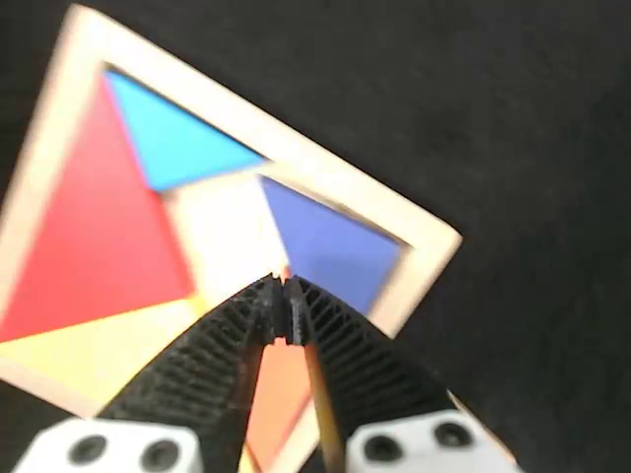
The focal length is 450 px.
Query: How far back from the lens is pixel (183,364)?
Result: approximately 9.4 cm
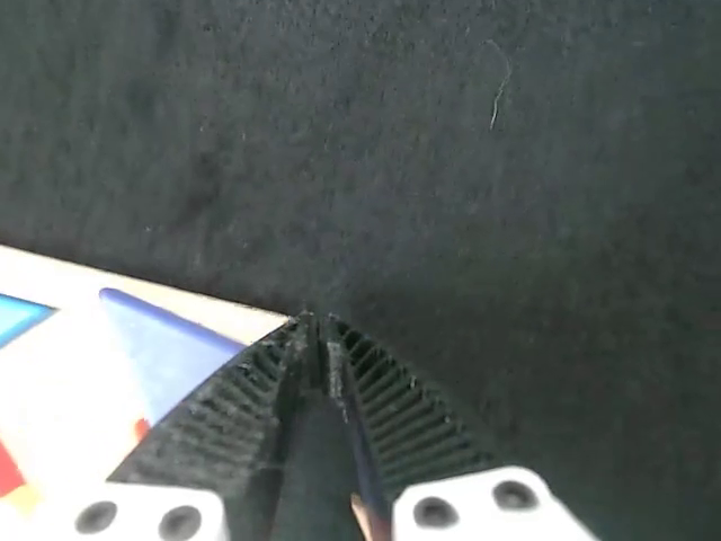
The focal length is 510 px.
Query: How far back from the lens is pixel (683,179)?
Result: approximately 13.2 cm
